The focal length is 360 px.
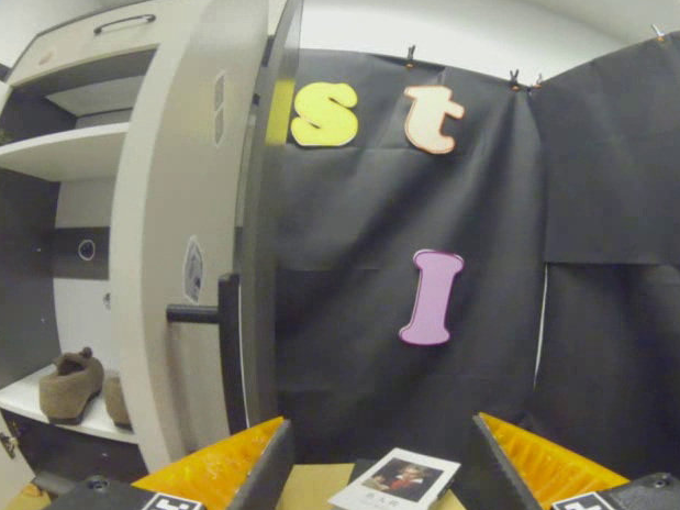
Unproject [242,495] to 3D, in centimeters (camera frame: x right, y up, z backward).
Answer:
(-3.2, -8.0, -7.9)

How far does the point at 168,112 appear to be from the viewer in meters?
0.136

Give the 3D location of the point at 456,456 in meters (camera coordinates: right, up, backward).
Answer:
(0.349, -0.705, -0.878)

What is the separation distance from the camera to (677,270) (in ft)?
1.573

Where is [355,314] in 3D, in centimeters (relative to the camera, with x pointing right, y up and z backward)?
(4.0, -18.1, -93.1)

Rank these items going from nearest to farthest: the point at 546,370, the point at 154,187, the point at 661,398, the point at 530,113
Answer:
the point at 154,187
the point at 661,398
the point at 546,370
the point at 530,113

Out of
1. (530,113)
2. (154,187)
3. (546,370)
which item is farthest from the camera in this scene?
(530,113)

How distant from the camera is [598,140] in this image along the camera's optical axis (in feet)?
2.388

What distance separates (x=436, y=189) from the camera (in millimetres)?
995

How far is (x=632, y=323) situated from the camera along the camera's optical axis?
590 mm

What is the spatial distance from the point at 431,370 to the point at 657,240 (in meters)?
0.717

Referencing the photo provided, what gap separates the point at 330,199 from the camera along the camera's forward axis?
0.988 metres

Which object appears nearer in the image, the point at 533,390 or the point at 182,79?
the point at 182,79

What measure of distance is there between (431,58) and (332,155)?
2.001 feet

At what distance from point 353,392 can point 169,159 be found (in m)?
0.899

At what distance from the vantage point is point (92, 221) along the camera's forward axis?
0.623 meters

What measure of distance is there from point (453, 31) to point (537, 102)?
544 mm

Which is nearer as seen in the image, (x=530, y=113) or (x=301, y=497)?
(x=301, y=497)

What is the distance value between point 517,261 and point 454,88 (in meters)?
0.702

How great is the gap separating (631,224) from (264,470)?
2.938 feet

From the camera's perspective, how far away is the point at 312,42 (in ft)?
3.255

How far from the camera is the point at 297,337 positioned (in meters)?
0.920

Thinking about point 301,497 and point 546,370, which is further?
point 546,370
